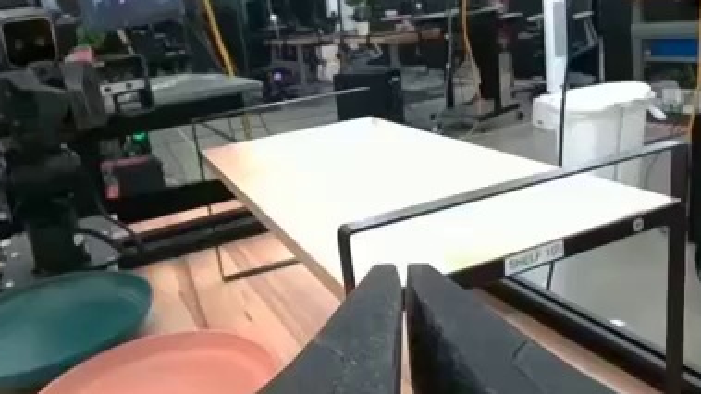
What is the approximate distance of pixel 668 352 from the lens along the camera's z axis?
368 mm

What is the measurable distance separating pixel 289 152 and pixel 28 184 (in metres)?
0.306

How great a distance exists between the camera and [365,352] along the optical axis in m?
0.071

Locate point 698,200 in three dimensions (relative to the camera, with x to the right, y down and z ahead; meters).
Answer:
(1.259, 0.013, 2.149)

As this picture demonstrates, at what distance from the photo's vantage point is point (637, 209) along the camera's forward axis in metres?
0.324

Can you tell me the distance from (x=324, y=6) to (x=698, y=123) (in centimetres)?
367.2

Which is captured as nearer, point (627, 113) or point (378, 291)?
point (378, 291)

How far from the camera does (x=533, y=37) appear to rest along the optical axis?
15.779 ft

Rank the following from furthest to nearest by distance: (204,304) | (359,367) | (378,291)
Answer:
(204,304)
(378,291)
(359,367)

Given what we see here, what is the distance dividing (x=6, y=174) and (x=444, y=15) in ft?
13.419

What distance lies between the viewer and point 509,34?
4.465m

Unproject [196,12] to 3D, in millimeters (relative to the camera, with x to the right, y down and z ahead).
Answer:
(-302, -364, 1167)

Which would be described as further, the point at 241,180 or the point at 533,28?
the point at 533,28

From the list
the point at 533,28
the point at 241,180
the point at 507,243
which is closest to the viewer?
the point at 507,243

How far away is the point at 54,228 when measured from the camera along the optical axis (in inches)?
26.91

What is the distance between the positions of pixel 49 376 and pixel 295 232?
272 millimetres

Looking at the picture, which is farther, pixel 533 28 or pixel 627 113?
pixel 533 28

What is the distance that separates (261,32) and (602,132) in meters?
3.349

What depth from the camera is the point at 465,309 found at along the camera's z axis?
8.4 cm

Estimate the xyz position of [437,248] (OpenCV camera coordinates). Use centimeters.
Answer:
(4.4, 2.6, 30.5)

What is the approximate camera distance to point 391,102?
176.88 inches

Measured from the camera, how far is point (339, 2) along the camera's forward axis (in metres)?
5.125

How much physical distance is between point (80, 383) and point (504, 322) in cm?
48.1
